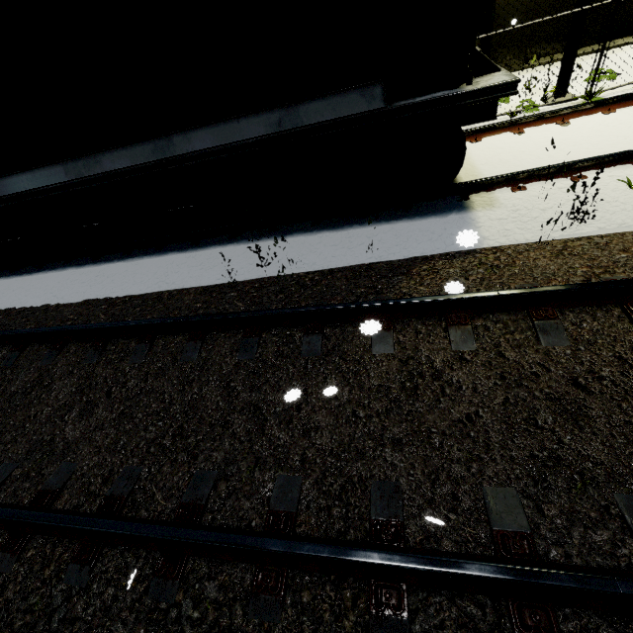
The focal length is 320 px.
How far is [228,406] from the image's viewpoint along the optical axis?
3.00 metres

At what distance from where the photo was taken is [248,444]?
2.68 m

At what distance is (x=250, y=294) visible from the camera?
13.9 feet

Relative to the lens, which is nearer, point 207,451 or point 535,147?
point 207,451

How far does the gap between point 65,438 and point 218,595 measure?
2.31 m

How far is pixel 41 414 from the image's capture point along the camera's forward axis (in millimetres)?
3500

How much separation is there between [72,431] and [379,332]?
3273 mm

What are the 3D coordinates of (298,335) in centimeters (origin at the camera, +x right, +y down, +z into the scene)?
(-20, 21, 343)

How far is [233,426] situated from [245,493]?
0.60 m

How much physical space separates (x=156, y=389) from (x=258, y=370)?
45.0 inches

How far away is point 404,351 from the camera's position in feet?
9.78

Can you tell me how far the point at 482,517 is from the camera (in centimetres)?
197

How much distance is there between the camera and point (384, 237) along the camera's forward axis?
437cm

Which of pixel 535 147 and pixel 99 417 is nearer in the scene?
pixel 99 417

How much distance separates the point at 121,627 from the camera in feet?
6.59

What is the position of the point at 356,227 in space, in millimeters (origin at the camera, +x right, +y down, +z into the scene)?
(589, -1301, 4652)

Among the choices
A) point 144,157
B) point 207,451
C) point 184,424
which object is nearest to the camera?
point 207,451

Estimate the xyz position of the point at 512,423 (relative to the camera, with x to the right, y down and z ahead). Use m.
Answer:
(1.44, 0.79, 2.32)

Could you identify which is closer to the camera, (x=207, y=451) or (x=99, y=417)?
(x=207, y=451)

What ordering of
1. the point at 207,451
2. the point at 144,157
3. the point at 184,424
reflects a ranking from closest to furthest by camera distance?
the point at 207,451 → the point at 184,424 → the point at 144,157

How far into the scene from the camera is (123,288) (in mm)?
5172

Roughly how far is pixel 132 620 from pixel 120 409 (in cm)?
181

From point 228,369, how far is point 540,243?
3.87 metres
